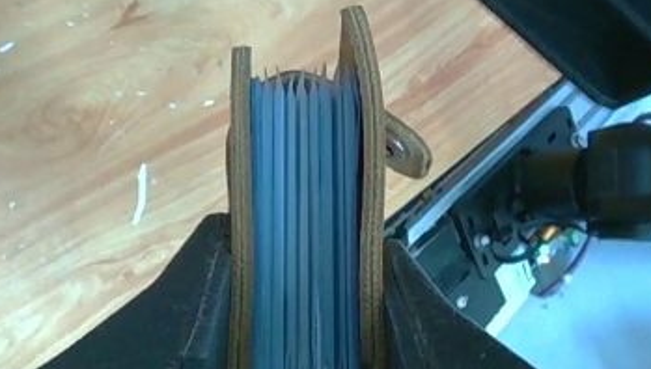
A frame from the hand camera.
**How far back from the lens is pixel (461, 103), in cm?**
65.7 cm

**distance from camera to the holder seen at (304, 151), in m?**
0.122 m

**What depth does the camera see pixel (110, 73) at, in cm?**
43.7 cm

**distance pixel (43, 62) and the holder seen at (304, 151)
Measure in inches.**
12.9 in

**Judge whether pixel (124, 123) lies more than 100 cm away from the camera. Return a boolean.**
false

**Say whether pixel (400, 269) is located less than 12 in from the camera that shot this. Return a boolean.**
true

